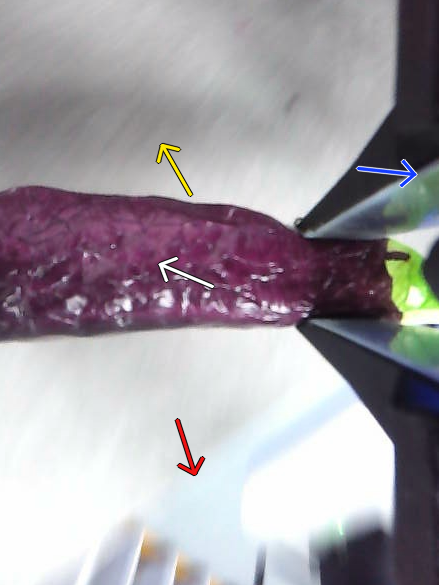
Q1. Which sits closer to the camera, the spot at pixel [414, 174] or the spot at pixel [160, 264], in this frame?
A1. spot at pixel [414, 174]

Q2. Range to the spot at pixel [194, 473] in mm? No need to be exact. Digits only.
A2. 264

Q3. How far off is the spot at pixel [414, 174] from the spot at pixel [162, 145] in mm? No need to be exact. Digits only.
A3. 125

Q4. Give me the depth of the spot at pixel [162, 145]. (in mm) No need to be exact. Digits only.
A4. 181

